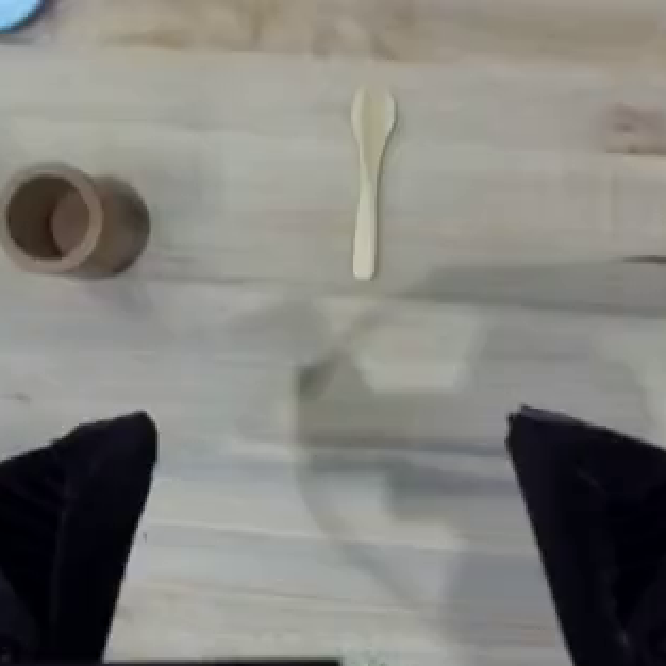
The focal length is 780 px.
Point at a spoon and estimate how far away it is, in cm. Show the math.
Pixel: (371, 179)
Endpoints: (374, 88), (374, 279)
Size in the image = 279 − 88 = 191 px
Real size ≈ 10.9 cm
Distance = focal length × real size / size in the image = 780 × 10.9 / 191 = 44.5 cm
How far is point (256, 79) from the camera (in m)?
0.448
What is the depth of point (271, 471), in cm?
46.3
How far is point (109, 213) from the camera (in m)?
0.410
